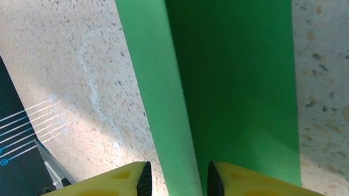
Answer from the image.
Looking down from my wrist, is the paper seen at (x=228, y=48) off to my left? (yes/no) no
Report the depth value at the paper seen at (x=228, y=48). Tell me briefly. Estimated at 3.2in.
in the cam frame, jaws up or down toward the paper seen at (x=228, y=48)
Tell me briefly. Nudge it up.
